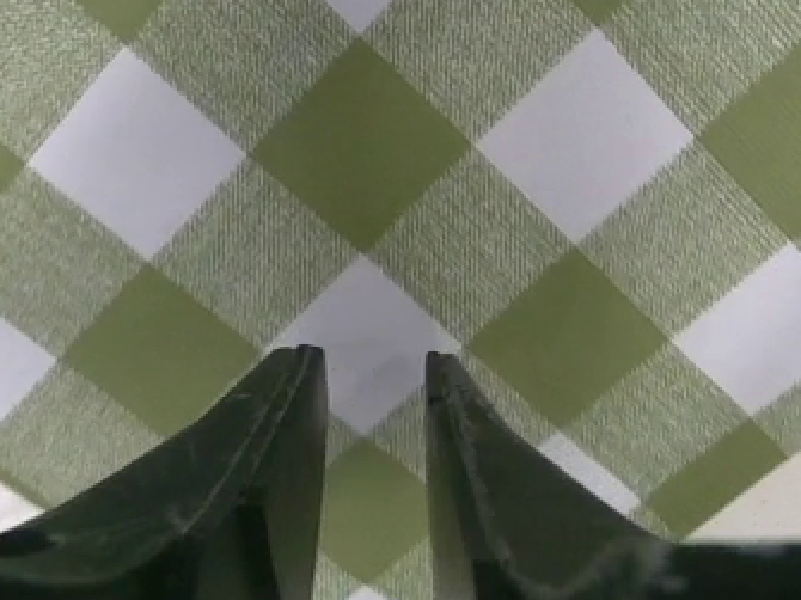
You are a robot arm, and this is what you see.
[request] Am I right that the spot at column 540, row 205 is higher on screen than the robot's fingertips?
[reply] yes
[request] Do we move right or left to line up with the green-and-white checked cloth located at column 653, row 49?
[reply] right
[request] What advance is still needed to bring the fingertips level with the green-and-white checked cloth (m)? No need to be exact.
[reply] 0.03 m
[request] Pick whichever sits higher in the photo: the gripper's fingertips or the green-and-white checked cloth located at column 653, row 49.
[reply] the green-and-white checked cloth located at column 653, row 49
